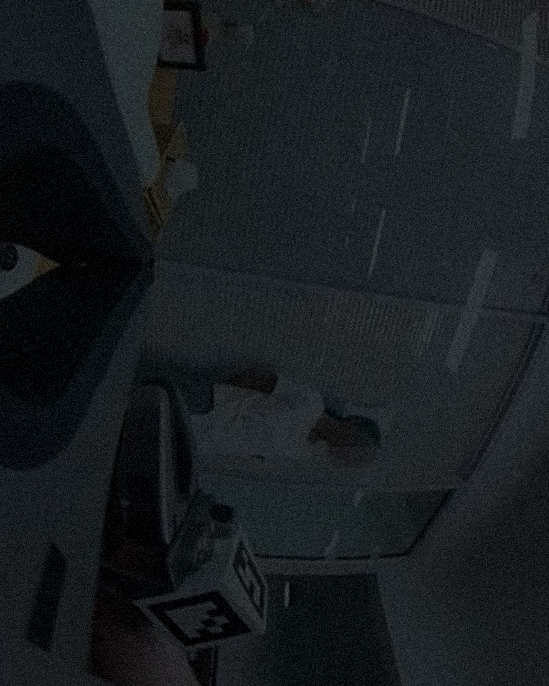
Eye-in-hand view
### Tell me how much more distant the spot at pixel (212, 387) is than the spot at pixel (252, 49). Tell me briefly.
About 590 mm.

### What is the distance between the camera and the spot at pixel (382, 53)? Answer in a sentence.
The depth is 753 mm.

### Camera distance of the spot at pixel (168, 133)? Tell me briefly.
About 505 mm from the camera.

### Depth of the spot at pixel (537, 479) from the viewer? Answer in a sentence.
It's roughly 1810 mm from the lens.

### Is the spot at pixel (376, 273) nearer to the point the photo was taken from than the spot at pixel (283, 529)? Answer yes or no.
yes

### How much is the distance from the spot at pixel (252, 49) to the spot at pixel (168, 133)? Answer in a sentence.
The distance is about 656 mm.

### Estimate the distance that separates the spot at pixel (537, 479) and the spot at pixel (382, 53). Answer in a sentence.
The distance is about 2703 mm.

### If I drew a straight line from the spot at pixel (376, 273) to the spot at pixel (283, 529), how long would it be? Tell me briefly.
Estimated: 1769 mm.

